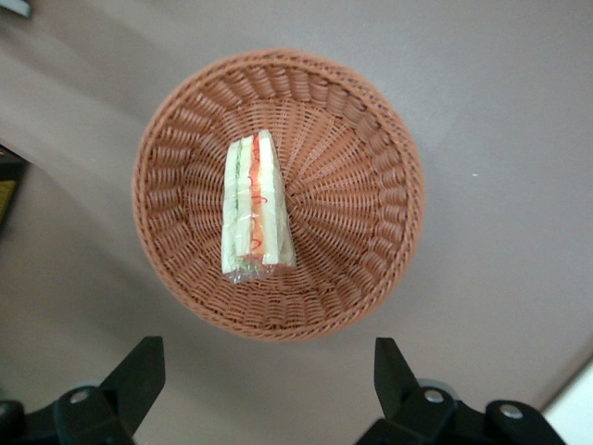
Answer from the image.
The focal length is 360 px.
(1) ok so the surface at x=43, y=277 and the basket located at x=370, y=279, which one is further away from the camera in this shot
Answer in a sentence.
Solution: Comparing how far the surface at x=43, y=277 and the basket located at x=370, y=279 are from the camera, the farther is the surface at x=43, y=277.
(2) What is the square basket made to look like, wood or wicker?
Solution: Wicker, but it's round, not square.
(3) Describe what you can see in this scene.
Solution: A round woven basket sits on a plain light grey surface, with a sandwich in clear plastic wrapping lying inside it. Two black gripper fingers reach in from the bottom of the view. Parts of other objects show at the left edge and in the bottom right corner.
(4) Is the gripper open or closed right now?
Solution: The gripper is open, with its two black fingers spread well apart.
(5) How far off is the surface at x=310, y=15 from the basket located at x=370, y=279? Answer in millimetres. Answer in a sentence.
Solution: Measured point to point, the basket located at x=370, y=279 and the surface at x=310, y=15 are 280 mm apart.
